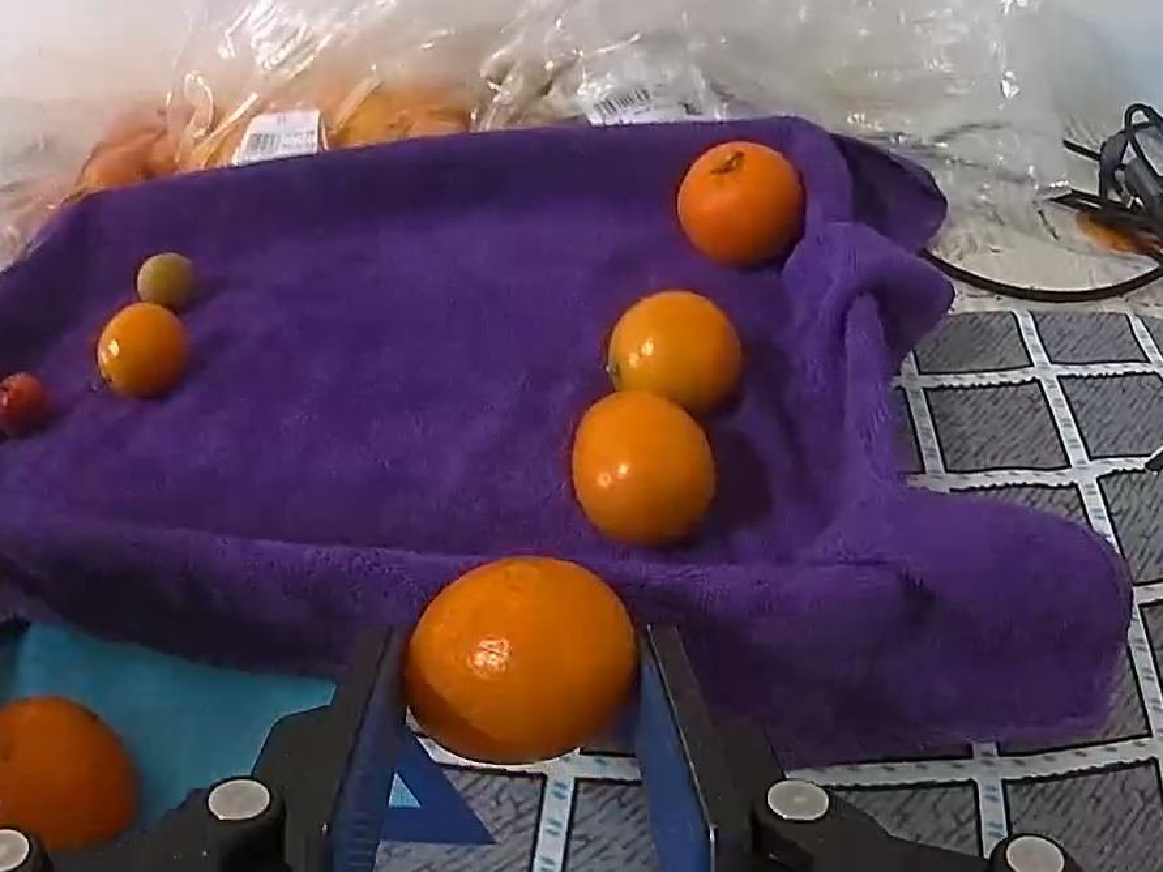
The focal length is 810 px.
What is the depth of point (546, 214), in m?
0.294
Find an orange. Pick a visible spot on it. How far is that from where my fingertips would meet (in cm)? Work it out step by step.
Where the fingertips would meet: at (522, 664), depth ~ 12.9 cm
Orange: at (522, 657), depth ~ 10.4 cm
Forward = object depth - fingertip depth = 10.4 - 12.9 = -2.5 cm
Right of the fingertips ~ 0.0 cm
Down from the fingertips ~ -0.8 cm
Distance = sqrt(forward**2 + right**2 + down**2) = sqrt((-2.5)**2 + 0.0**2 + (-0.8)**2) = 2.6 cm
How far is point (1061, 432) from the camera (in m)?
0.182
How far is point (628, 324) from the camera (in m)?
0.204
